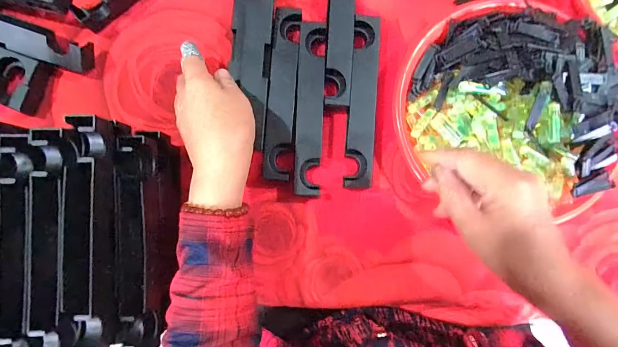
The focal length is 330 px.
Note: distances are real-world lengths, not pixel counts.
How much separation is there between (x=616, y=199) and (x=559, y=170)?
10.2cm

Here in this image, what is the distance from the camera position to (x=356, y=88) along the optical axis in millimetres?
372

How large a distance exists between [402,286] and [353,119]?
0.200 meters

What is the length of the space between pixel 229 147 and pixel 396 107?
7.55 inches

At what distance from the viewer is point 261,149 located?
36.7 cm

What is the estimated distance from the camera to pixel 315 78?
37.3cm

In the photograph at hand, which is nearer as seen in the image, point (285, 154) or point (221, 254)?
point (221, 254)

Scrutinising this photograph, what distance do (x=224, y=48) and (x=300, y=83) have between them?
11.2 centimetres

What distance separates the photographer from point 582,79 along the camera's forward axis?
33.9cm

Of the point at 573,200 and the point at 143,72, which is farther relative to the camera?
the point at 143,72

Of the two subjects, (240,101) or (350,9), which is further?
(350,9)

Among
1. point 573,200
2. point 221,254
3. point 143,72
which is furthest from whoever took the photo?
point 143,72

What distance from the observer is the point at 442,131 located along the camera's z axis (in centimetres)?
37.1

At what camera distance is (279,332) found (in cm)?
40.5

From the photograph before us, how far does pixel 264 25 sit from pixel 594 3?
1.235 ft

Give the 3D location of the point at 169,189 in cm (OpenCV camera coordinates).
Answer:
(-14.2, 1.6, 34.2)

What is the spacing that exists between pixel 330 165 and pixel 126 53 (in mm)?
281

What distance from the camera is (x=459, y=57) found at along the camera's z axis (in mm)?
370

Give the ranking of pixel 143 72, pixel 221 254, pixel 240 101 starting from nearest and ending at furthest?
pixel 221 254 → pixel 240 101 → pixel 143 72

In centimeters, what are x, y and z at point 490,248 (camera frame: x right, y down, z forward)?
(13.3, 5.5, 24.2)

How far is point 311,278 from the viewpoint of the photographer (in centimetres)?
37.3

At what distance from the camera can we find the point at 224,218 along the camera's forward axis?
269 mm

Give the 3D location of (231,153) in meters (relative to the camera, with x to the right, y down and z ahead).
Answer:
(-0.066, -0.017, 0.283)
